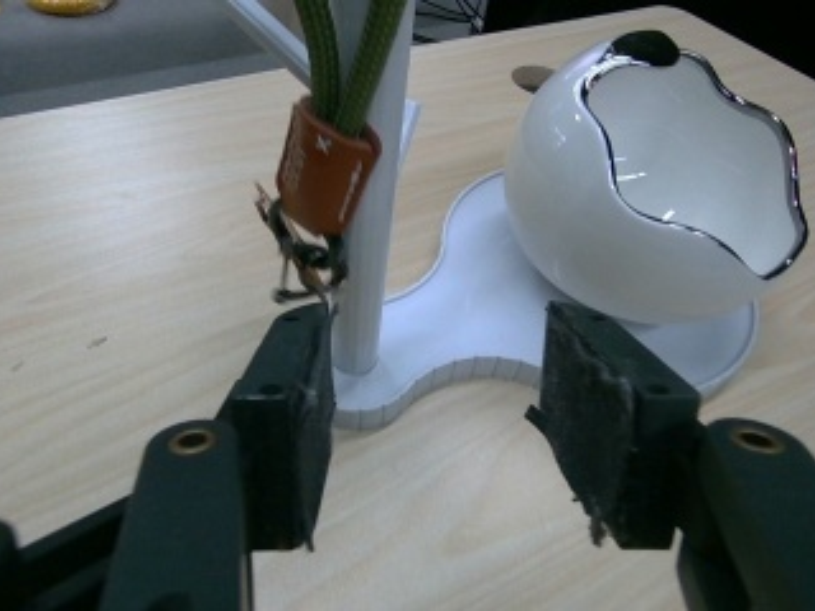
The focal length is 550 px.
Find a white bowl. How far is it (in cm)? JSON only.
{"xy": [650, 176], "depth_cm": 29.3}
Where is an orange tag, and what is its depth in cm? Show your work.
Location: (329, 159)
Edge pixels: (284, 153), (363, 188)
Apparent size = √((363 − 284)² + (188 − 153)²) = 86 px
True size ≈ 2.3 cm
Distance from the camera = focal length × true size ÷ apparent size = 550 × 2.3 ÷ 86 = 14.7 cm
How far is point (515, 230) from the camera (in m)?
0.26
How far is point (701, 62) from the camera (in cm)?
26.3
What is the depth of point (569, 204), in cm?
21.7
